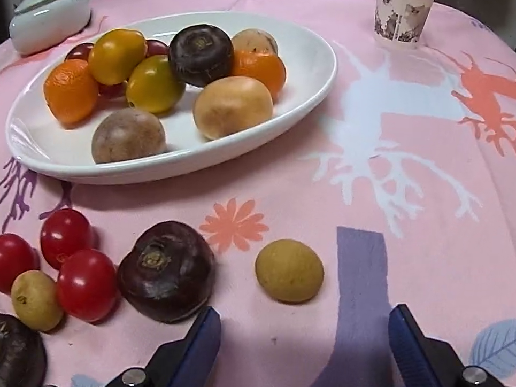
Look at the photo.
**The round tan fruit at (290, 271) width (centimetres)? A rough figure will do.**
3 centimetres wide.

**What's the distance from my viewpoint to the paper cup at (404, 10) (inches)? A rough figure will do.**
Approximately 11 inches.

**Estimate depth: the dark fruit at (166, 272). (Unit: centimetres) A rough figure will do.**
Roughly 12 centimetres.

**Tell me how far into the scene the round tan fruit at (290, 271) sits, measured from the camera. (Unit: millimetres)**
124 millimetres from the camera.

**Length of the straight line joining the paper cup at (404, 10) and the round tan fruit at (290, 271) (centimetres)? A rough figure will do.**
About 31 centimetres.

